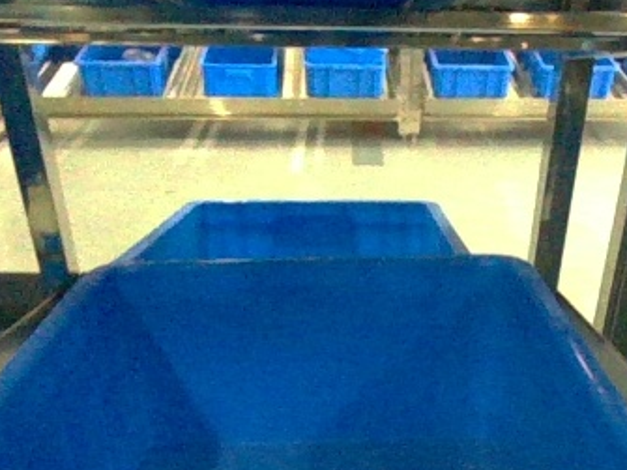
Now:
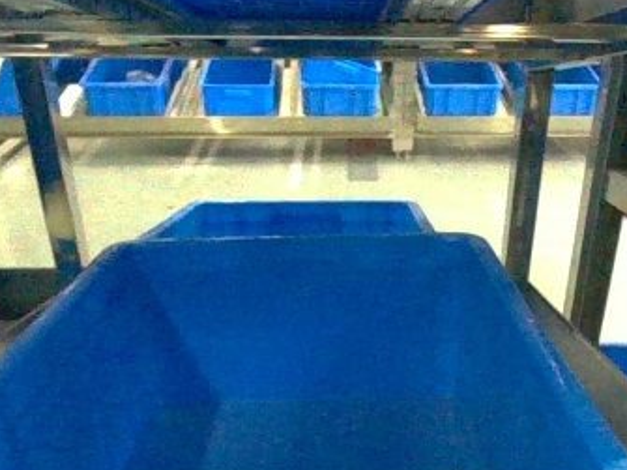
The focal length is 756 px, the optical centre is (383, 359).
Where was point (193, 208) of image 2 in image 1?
[190, 210]
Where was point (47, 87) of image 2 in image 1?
[29, 74]
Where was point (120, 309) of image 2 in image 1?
[103, 348]
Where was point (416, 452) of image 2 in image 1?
out of view
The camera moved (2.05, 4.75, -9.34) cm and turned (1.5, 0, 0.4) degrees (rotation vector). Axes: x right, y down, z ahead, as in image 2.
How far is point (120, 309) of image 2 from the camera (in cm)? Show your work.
In image 1: (103, 348)
Lens distortion: small
With the camera's turn undone = (103, 348) rotated by (-1.5, 0, -0.4) degrees = (103, 370)
Shift in y = 370 - 309 = 61 px
Pixels from centre = 370 - 359 = 11 px
Depth = (focal length * move down - pixels from centre * move ahead) / shift = (756 * 4.75 - 11 * (-9.34)) / 61 = (3591 - (-102.74)) / 61 = 3693.74 / 61 = 60.6 cm
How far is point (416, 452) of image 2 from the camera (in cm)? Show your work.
In image 1: out of view, so can't triangulate
Depth by eye: about 64.4 cm
